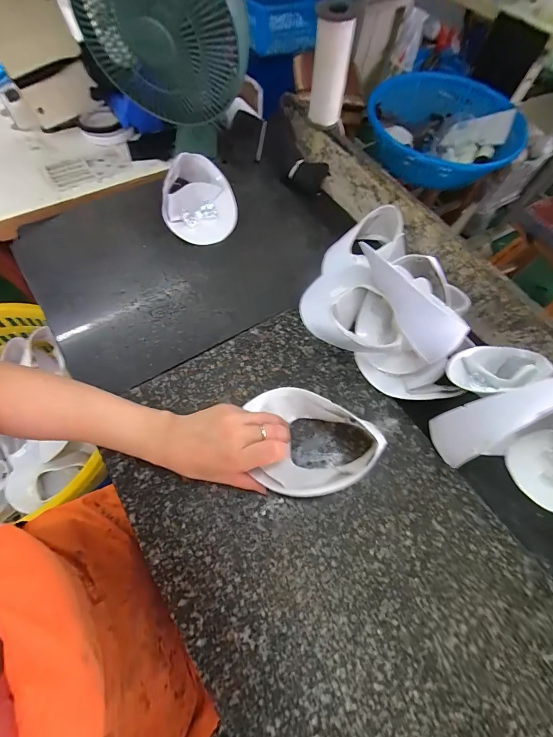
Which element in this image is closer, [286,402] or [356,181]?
[286,402]

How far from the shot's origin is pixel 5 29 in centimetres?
53.8

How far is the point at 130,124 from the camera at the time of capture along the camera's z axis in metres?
0.648

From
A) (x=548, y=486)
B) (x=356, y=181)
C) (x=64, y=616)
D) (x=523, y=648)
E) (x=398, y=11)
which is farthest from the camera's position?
(x=398, y=11)

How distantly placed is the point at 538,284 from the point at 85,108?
1706mm

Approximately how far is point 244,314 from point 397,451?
0.927ft

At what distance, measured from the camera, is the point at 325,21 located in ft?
1.383

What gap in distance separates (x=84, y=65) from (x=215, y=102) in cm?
30.3

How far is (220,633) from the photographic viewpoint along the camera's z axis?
31.5cm

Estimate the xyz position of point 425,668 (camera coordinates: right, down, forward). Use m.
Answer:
(0.144, 0.291, 0.314)

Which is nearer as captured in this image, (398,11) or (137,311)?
(137,311)

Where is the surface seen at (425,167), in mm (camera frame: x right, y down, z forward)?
(465, -628, 1010)

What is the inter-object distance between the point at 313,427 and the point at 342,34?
51.7cm

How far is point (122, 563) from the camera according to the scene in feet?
1.336

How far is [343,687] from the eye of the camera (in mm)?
305

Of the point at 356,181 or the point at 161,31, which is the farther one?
the point at 356,181

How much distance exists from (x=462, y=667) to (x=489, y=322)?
0.421 m

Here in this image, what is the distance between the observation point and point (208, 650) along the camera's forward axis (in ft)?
1.009

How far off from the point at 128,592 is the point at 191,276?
427 millimetres

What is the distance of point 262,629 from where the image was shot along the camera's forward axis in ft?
1.046

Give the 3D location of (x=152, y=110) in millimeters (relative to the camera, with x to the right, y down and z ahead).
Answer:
(-219, -457, 576)

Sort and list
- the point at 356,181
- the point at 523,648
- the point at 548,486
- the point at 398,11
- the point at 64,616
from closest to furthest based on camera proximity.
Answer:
the point at 64,616 < the point at 523,648 < the point at 548,486 < the point at 356,181 < the point at 398,11

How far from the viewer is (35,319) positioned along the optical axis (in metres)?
0.722
